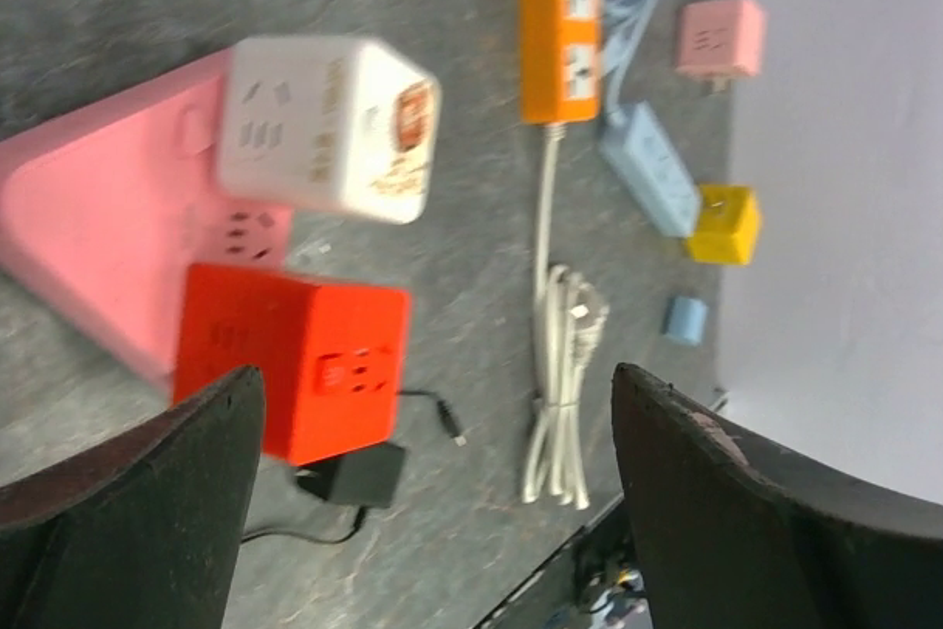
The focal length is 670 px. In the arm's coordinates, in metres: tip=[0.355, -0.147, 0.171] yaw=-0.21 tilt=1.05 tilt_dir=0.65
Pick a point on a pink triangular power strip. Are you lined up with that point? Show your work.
Pink triangular power strip: pixel (72, 216)
Spot straight below the gripper: (169, 312)
Gap right in the picture ≈ -0.031 m
Gap up in the picture ≈ 0.034 m
Picture right, in the arm's axes = (cos(yaw), sin(yaw)) = (cos(-0.21), sin(-0.21)) = (0.978, -0.208)
Picture up, in the arm's axes = (-sin(yaw), cos(yaw)) = (0.208, 0.978)
Move = gap right × picture right + gap up × picture up = -0.031 × (0.978, -0.208) + 0.034 × (0.208, 0.978) = (-0.023, 0.040) m
Target = tip + move = (0.355, -0.147) + (-0.023, 0.040) = (0.332, -0.107) m
Distance to move = √((-0.023)² + 0.040²) = 0.046 m
Lined up (within 0.02 m)? 0.046 ≥ 0.02, so no
